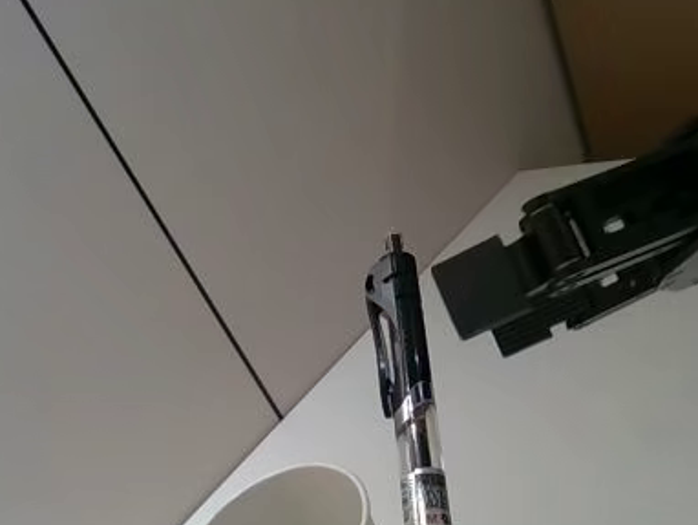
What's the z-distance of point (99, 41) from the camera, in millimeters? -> 490 millimeters
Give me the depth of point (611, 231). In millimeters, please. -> 142 millimeters
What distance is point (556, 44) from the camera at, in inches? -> 35.3 inches
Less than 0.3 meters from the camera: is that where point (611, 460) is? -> no
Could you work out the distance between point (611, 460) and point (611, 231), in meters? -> 0.302 meters
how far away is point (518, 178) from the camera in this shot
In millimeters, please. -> 834 millimeters
